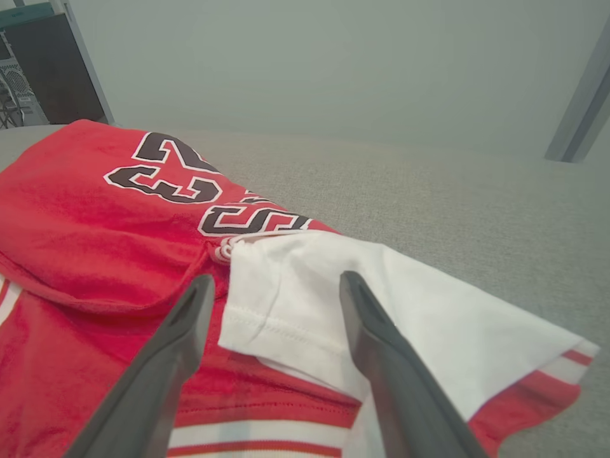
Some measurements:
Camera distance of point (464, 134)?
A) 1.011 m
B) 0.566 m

B

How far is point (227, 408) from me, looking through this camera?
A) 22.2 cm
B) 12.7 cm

B

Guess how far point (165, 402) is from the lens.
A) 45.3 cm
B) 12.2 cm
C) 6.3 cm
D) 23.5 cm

C

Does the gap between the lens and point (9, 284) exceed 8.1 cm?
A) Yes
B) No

A

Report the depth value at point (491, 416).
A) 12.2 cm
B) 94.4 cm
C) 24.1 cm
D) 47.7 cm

A

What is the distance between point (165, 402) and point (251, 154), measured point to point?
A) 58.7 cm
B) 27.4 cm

B

